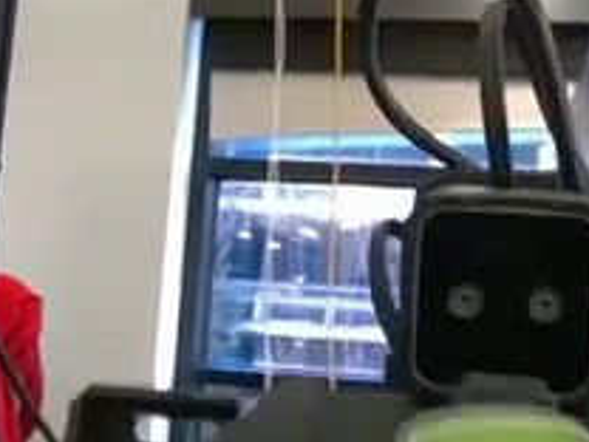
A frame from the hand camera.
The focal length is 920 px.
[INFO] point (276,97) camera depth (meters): 3.5
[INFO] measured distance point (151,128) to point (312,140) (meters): 0.6
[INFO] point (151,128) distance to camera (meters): 3.3
